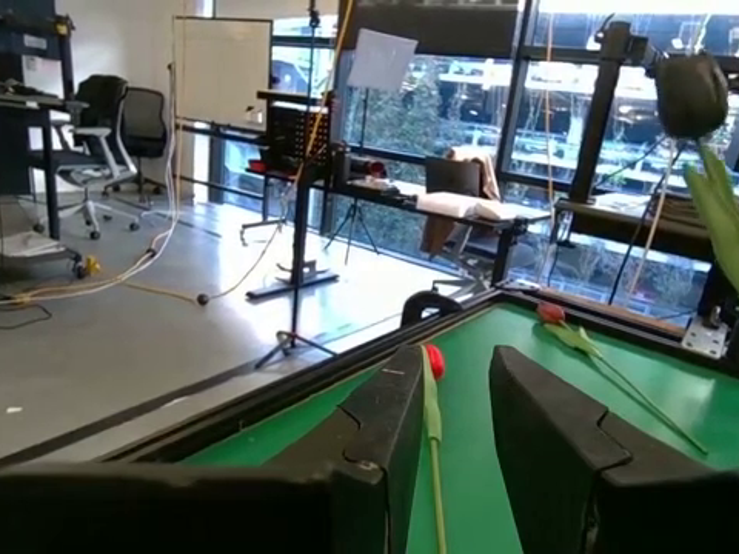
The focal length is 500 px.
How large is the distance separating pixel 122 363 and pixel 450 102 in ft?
8.501

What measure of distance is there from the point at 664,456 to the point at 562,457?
0.040 feet

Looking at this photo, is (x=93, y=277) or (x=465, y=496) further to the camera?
(x=93, y=277)

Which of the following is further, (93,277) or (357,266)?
(357,266)

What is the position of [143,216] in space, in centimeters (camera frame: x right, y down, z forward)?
(-195.1, -52.8, 451.4)

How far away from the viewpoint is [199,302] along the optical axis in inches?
115.77

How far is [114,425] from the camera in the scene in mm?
1818

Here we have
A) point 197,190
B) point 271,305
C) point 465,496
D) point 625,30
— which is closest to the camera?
point 465,496

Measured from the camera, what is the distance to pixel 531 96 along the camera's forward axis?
127.34 inches

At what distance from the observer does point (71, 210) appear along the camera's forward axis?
13.071ft

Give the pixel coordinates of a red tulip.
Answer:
(434, 362)

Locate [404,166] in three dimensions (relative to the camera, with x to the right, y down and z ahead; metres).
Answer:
(0.252, -0.781, 3.549)

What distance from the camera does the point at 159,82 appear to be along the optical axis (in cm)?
462.0

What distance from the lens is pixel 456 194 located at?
262.4cm

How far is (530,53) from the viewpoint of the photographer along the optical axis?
124.93 inches

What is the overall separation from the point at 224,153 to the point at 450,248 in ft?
8.736

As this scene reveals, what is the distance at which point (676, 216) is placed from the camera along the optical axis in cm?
98.7

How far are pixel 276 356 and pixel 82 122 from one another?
2.516 m
